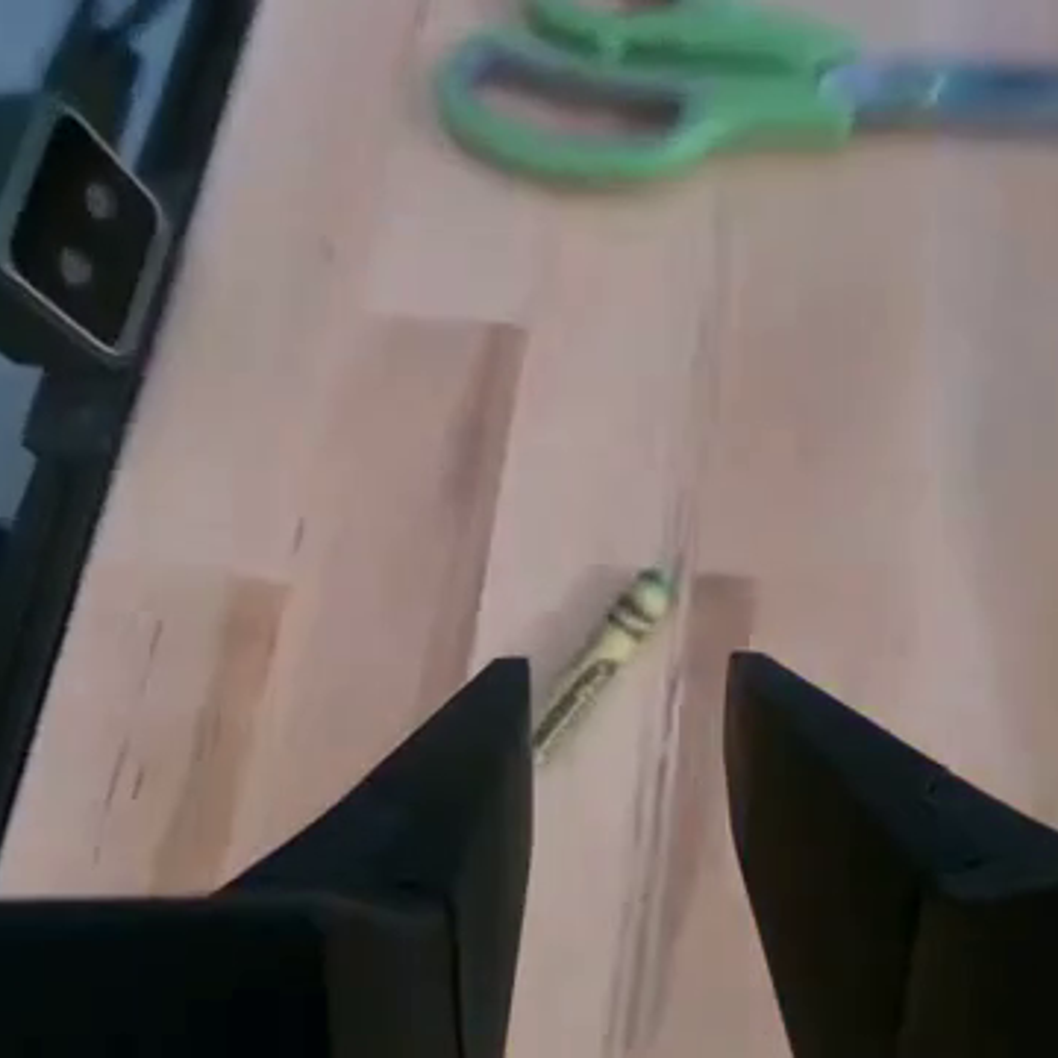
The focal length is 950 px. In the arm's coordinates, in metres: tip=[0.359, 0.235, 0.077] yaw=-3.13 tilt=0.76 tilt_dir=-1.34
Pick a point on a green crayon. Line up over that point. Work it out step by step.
Green crayon: at (601, 674)
Where the gripper would land: (670, 780)
Error right in the picture ≈ -0.013 m
Error up in the picture ≈ 0.021 m
Picture right, in the arm's axes = (cos(yaw), sin(yaw)) = (cos(-3.13), sin(-3.13)) = (-1.000, -0.012)
Picture up, in the arm's axes = (-sin(yaw), cos(yaw)) = (0.012, -1.000)
Move = error right * picture right + error up * picture up = -0.013 * (-1.000, -0.012) + 0.021 * (0.012, -1.000) = (0.013, -0.021) m
New position = tip + move = (0.359, 0.235) + (0.013, -0.021) = (0.372, 0.214) m
Distance to move = sqrt(0.013^2 + (-0.021)^2) = 0.025 m
Lined up before the move (within 0.02 m)? 0.025 >= 0.02, so no
